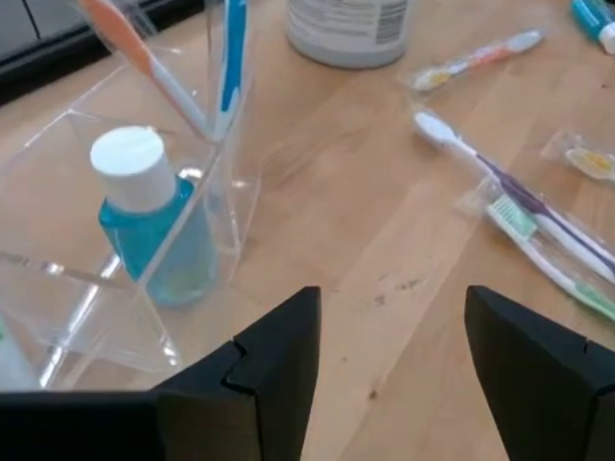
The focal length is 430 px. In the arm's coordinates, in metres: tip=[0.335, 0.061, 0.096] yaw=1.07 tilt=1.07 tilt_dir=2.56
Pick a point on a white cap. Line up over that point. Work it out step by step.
White cap: at (130, 161)
Where the gripper would land: (342, 421)
Error right in the picture: about -0.082 m
Error up in the picture: about 0.052 m
Picture right, in the arm's axes = (cos(yaw), sin(yaw)) = (cos(1.07), sin(1.07)) = (0.480, 0.877)
Picture up, in the arm's axes = (-sin(yaw), cos(yaw)) = (-0.877, 0.480)
Move = error right * picture right + error up * picture up = -0.082 * (0.480, 0.877) + 0.052 * (-0.877, 0.480) = (-0.085, -0.047) m
New position = tip + move = (0.335, 0.061) + (-0.085, -0.047) = (0.250, 0.014) m
Distance to move = sqrt((-0.085)^2 + (-0.047)^2) = 0.097 m
Lined up before moving (within 0.02 m)? 0.097 >= 0.02, so no
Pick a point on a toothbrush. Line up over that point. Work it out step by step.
Toothbrush: at (595, 163)
Where the gripper would land: (342, 421)
Error right in the picture: about 0.180 m
Error up in the picture: about 0.181 m
Picture right, in the arm's axes = (cos(yaw), sin(yaw)) = (cos(1.07), sin(1.07)) = (0.480, 0.877)
Picture up, in the arm's axes = (-sin(yaw), cos(yaw)) = (-0.877, 0.480)
Move = error right * picture right + error up * picture up = 0.180 * (0.480, 0.877) + 0.181 * (-0.877, 0.480) = (-0.072, 0.245) m
New position = tip + move = (0.335, 0.061) + (-0.072, 0.245) = (0.263, 0.306) m
Distance to move = sqrt((-0.072)^2 + 0.245^2) = 0.255 m
Lined up before moving (within 0.02 m)? 0.255 >= 0.02, so no
